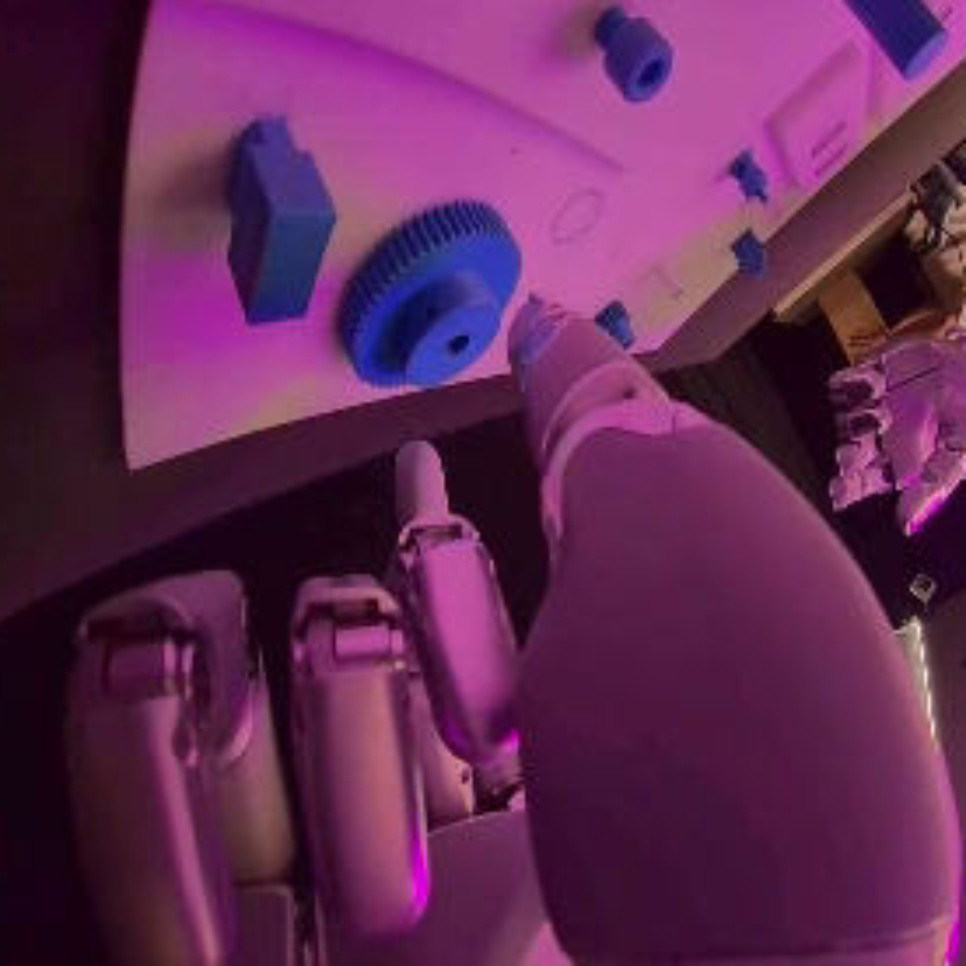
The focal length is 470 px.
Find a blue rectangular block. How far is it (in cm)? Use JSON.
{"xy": [274, 215], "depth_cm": 6.1}
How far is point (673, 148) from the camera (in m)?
0.155
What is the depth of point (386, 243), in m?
0.115
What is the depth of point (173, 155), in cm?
5.8
